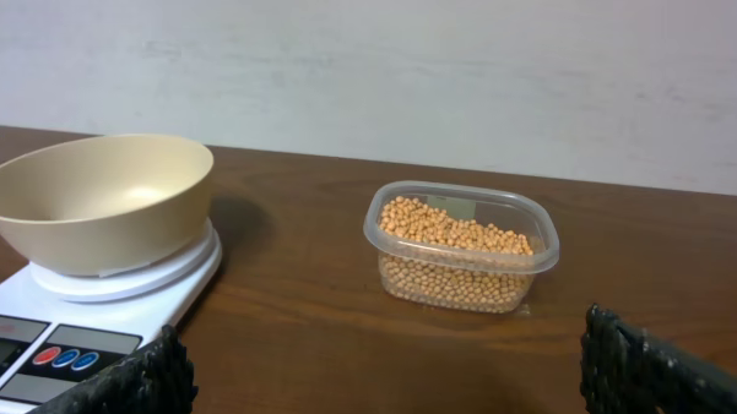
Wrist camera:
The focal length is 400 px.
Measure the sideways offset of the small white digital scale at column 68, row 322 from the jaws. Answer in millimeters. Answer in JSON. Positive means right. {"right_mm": -223}
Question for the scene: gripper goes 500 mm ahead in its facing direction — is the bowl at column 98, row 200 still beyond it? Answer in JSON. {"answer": false}
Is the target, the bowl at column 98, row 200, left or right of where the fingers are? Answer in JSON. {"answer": "left"}
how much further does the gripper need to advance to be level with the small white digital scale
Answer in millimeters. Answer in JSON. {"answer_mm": 156}
